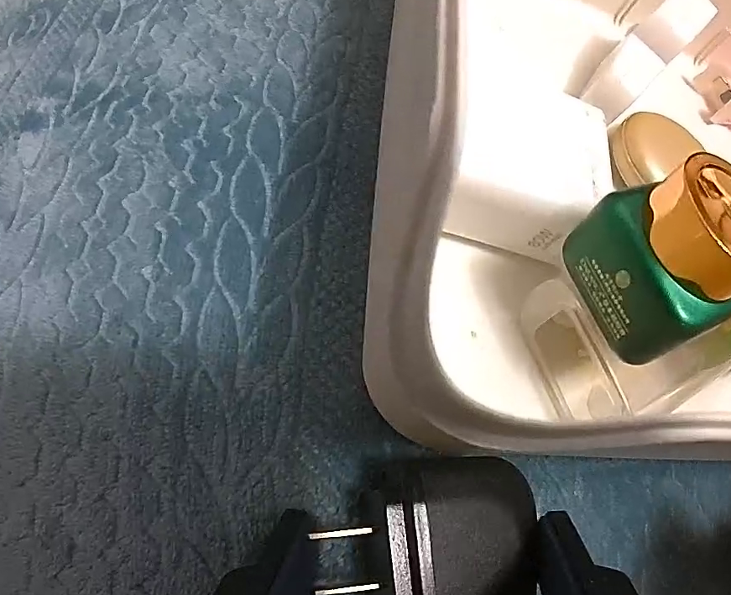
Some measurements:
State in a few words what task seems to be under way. Moving a charger or plug adapter
Camera-to-black plug adapter near (459, 587) range? (in inches) 3.7
which is deeper the spot at pixel (157, 166) or the spot at pixel (622, 334) spot at pixel (157, 166)
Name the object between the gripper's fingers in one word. Plug
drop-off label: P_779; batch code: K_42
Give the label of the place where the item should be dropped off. The drop-off label is P_779.
Compare the spot at pixel (534, 471) with the gold cap near (713, 228): which one is closer to the camera? gold cap near (713, 228)
From where this photo was taken, how far away is the white bin near (421, 250)? (in inches) 2.5
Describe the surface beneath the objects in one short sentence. The surface is a soft blue fabric with an embossed, braided pattern.
